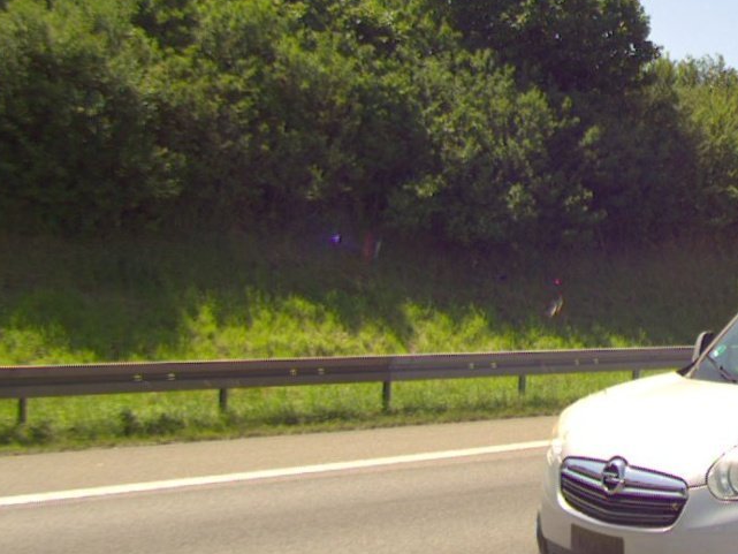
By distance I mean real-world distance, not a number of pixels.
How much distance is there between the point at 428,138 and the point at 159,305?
6.22 m

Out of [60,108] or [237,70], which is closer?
[60,108]

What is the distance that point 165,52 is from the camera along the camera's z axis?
1986cm

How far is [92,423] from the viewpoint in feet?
40.0

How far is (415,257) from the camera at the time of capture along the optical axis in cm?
2114

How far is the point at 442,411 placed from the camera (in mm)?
13784

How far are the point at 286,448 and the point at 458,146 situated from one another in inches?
423

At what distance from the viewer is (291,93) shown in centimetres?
2055

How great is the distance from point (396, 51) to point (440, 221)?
11.5ft

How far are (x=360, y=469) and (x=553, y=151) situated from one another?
1426 centimetres

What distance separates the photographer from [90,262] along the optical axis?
18.1 m

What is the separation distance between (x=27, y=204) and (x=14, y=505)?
10.6 m

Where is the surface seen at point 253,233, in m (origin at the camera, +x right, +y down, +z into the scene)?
(-1.81, -0.70, 20.11)

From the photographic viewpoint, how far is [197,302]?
17.8 metres

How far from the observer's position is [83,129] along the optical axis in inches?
710

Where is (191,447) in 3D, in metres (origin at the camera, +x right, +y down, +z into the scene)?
(-1.62, 1.57, 11.58)

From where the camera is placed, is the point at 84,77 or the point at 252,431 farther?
the point at 84,77

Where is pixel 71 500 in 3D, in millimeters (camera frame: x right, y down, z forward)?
(-2010, 1511, 8716)

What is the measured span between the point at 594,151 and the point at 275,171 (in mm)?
6216

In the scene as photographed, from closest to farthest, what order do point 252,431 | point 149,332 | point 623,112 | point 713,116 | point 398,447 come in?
point 398,447 < point 252,431 < point 149,332 < point 713,116 < point 623,112

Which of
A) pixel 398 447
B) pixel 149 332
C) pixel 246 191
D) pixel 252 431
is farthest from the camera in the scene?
pixel 246 191

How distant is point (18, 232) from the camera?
1834 centimetres

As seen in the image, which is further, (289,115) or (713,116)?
(713,116)
